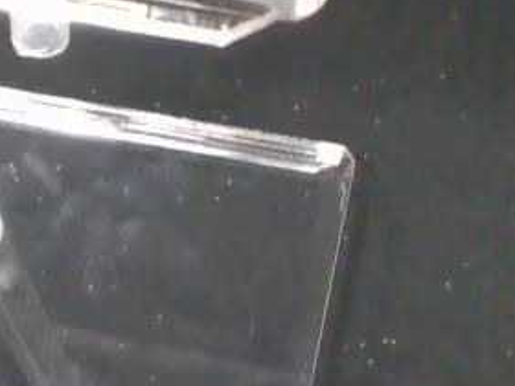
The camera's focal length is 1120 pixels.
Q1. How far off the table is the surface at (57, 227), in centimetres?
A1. 0.0cm

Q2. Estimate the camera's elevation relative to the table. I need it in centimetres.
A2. 27.8cm

